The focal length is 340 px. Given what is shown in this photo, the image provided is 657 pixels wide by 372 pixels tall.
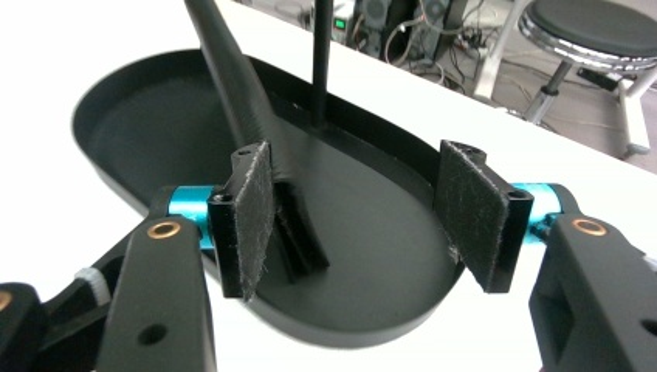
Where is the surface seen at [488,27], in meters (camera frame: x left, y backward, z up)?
(-0.899, -1.872, 0.887)

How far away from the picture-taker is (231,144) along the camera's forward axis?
264 mm

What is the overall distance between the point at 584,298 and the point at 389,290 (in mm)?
143

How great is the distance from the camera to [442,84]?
1.477m

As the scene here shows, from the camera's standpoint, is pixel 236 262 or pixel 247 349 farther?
pixel 247 349

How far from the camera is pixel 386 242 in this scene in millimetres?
215

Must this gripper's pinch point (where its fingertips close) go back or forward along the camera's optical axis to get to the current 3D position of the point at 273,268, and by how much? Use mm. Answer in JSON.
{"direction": "forward", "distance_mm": 85}

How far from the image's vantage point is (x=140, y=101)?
29.0cm

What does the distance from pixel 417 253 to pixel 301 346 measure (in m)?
0.089

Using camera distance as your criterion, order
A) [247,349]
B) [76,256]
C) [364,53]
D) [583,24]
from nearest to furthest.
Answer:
[247,349], [76,256], [583,24], [364,53]

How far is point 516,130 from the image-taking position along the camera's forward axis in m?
0.314

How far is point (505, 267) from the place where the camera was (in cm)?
8.2

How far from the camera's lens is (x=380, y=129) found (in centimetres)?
25.3

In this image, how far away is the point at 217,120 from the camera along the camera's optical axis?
0.925ft

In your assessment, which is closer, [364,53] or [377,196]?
[377,196]

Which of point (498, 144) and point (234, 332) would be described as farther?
point (498, 144)

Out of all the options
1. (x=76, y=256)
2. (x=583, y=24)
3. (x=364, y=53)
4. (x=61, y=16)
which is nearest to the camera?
(x=76, y=256)

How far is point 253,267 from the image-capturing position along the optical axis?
0.291 ft

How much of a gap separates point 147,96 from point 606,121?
1.756m

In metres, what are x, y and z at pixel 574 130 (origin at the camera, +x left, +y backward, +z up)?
(-1.001, -1.361, 0.222)

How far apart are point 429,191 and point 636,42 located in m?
0.807

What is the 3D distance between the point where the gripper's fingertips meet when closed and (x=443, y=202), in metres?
0.030

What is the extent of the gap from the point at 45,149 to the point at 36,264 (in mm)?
102

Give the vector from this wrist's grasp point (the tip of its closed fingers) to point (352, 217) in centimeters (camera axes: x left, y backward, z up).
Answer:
(-0.7, -11.3, -1.5)

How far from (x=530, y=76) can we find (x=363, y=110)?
1735mm

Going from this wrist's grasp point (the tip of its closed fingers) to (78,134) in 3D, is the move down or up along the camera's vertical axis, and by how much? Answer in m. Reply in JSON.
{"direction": "up", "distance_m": 0.042}

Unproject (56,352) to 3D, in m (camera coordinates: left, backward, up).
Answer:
(0.045, -0.056, -0.028)
